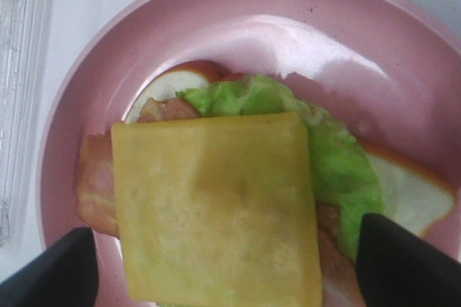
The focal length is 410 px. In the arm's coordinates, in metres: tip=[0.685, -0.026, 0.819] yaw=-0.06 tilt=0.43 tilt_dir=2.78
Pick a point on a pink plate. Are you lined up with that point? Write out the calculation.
Pink plate: at (390, 71)
Spot straight below the gripper: (258, 203)
Gap right in the picture ≈ 0.040 m
Gap up in the picture ≈ 0.049 m
Picture right, in the arm's axes = (cos(yaw), sin(yaw)) = (cos(-0.06), sin(-0.06)) = (0.998, -0.060)
Picture up, in the arm's axes = (-sin(yaw), cos(yaw)) = (0.060, 0.998)
Move = gap right × picture right + gap up × picture up = 0.040 × (0.998, -0.060) + 0.049 × (0.060, 0.998) = (0.043, 0.047) m
New position = tip + move = (0.685, -0.026) + (0.043, 0.047) = (0.728, 0.021) m
Length of the move = √(0.043² + 0.047²) = 0.064 m
Lined up (within 0.02 m)? 0.064 ≥ 0.02, so no
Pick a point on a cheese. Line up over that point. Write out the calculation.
Cheese: at (216, 218)
Spot straight below the gripper: (258, 203)
Gap right in the picture ≈ -0.016 m
Gap up in the picture ≈ -0.009 m
Picture right, in the arm's axes = (cos(yaw), sin(yaw)) = (cos(-0.06), sin(-0.06)) = (0.998, -0.060)
Picture up, in the arm's axes = (-sin(yaw), cos(yaw)) = (0.060, 0.998)
Move = gap right × picture right + gap up × picture up = -0.016 × (0.998, -0.060) + (-0.009) × (0.060, 0.998) = (-0.017, -0.008) m
New position = tip + move = (0.685, -0.026) + (-0.017, -0.008) = (0.668, -0.034) m
Length of the move = √((-0.017)² + (-0.008)²) = 0.019 m
Already lined up (within 0.02 m)? 0.019 < 0.02, so yes
